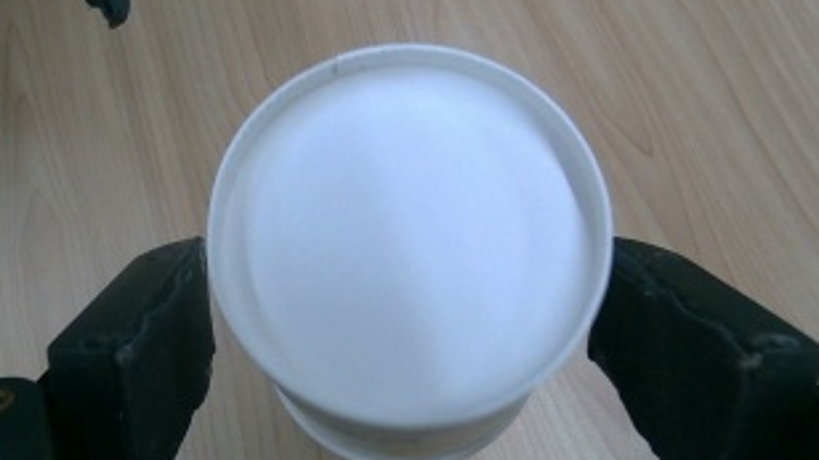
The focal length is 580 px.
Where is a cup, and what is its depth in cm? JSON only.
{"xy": [408, 219], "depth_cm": 8.1}
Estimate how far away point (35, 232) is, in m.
0.278
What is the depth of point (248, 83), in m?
0.295
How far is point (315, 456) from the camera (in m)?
0.236
